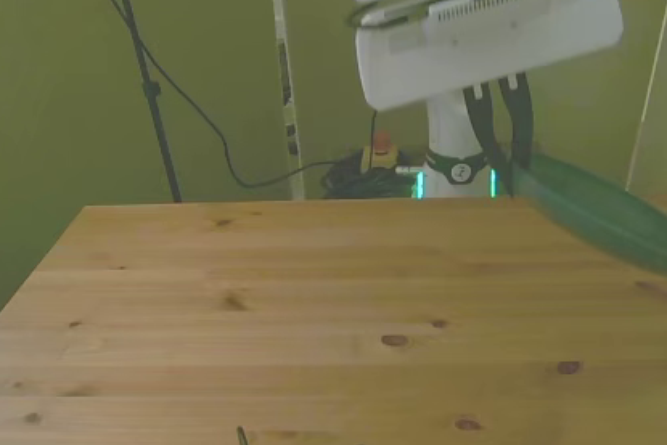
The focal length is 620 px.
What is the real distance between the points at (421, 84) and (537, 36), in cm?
9.1
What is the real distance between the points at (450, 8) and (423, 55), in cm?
3.8
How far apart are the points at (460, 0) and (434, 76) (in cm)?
5.7
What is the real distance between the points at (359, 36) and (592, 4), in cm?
17.0
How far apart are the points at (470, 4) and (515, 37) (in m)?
0.042
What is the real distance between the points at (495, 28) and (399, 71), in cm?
7.8
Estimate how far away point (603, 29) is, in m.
0.455
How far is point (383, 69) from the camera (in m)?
0.482
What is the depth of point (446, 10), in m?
0.464
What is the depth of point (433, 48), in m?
0.473
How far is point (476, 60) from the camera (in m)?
0.472
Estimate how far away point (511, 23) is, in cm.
46.0
